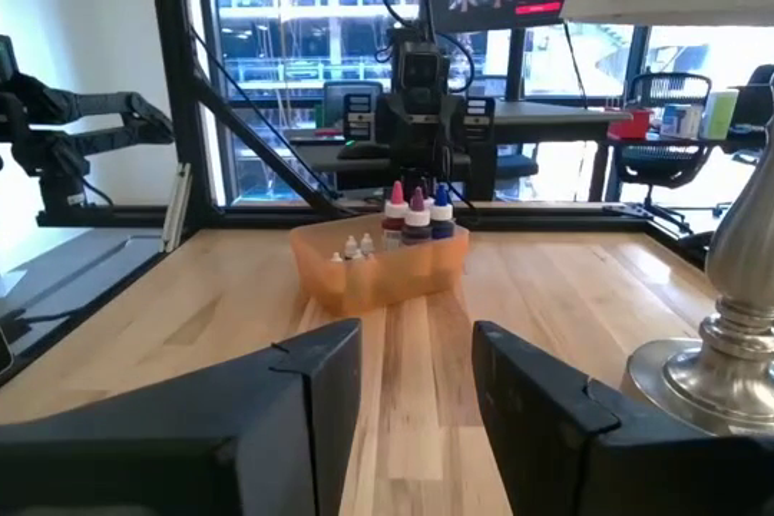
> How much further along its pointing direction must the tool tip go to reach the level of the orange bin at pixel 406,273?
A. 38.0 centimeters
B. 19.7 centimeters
A. 38.0 centimeters
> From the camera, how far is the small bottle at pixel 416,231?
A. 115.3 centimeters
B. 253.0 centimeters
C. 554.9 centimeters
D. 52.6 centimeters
D. 52.6 centimeters
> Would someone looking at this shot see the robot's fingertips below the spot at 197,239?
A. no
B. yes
B. yes
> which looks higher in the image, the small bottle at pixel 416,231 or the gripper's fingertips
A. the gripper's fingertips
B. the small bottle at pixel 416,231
B. the small bottle at pixel 416,231
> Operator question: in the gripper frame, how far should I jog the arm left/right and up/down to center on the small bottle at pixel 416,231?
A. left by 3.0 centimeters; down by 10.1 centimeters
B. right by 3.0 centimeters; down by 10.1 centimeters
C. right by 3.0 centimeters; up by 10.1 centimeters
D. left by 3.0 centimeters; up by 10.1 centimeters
B. right by 3.0 centimeters; down by 10.1 centimeters
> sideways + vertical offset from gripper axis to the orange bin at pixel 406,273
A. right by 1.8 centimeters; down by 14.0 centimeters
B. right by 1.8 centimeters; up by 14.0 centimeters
A. right by 1.8 centimeters; down by 14.0 centimeters
